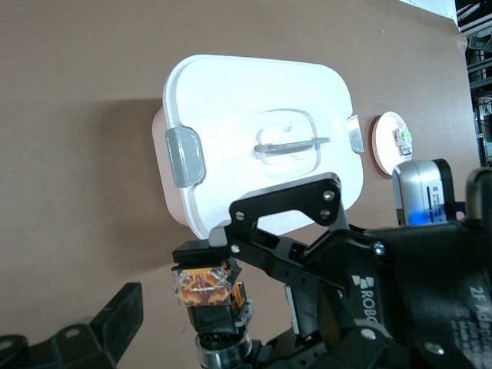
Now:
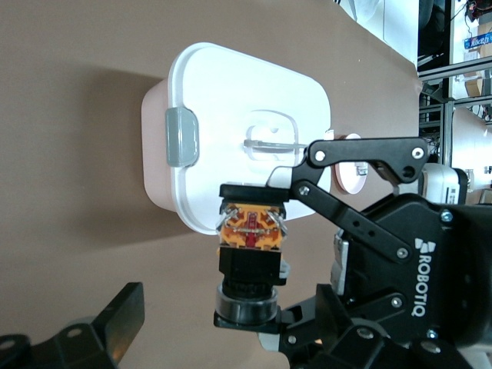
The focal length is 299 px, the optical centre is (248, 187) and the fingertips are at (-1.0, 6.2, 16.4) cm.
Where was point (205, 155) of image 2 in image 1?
[214, 169]
